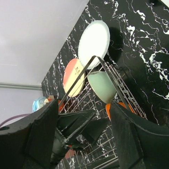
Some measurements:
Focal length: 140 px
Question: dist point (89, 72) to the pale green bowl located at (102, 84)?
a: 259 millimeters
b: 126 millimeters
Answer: a

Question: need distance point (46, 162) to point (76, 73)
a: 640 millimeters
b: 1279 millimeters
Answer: a

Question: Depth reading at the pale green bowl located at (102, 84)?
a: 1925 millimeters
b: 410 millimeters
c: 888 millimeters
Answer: b

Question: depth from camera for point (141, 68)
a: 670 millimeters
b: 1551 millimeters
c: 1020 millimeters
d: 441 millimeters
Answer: d

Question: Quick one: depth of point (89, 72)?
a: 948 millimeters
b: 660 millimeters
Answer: b

